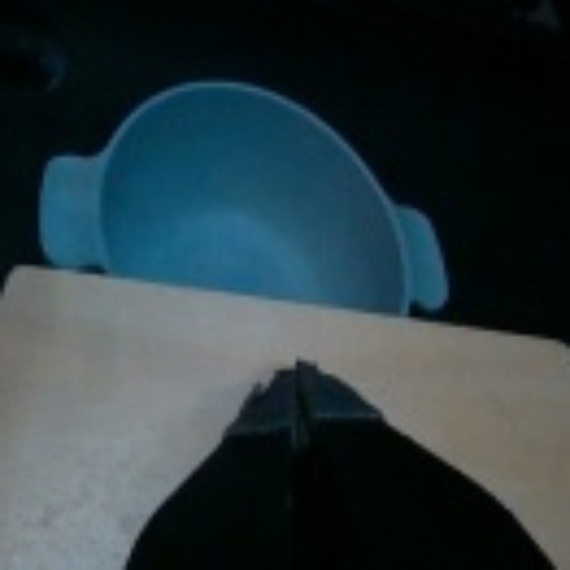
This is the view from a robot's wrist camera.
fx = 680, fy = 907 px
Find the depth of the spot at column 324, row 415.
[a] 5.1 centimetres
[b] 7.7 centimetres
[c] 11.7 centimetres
c
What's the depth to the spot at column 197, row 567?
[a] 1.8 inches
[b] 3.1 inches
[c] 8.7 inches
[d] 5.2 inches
b
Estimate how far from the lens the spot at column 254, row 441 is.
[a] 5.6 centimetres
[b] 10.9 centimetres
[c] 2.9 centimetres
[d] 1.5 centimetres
b
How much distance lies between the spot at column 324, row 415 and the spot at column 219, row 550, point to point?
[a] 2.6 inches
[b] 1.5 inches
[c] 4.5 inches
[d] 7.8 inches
b
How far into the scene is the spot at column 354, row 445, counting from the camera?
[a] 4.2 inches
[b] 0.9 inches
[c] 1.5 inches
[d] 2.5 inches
a
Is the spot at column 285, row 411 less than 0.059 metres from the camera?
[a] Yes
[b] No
b
